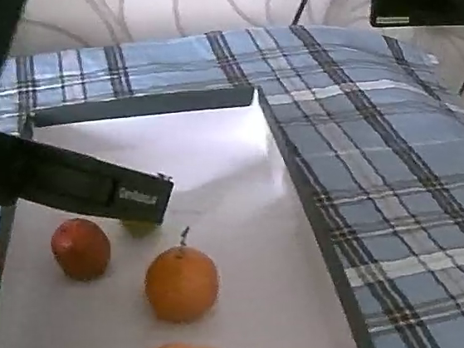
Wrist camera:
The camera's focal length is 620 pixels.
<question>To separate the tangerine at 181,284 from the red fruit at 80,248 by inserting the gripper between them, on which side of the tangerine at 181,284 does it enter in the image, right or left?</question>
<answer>left</answer>
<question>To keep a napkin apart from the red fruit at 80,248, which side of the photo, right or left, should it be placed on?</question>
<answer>right</answer>
